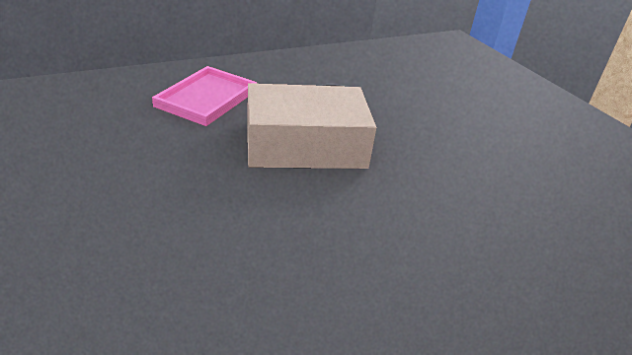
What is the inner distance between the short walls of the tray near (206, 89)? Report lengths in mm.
roughly 94 mm
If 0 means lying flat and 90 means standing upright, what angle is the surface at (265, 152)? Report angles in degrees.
roughly 90 degrees
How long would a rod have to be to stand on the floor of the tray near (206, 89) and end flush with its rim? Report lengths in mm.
roughly 8 mm
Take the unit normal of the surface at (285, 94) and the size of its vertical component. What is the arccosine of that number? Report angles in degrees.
roughly 0 degrees
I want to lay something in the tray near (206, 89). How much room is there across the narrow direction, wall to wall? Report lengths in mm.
roughly 64 mm
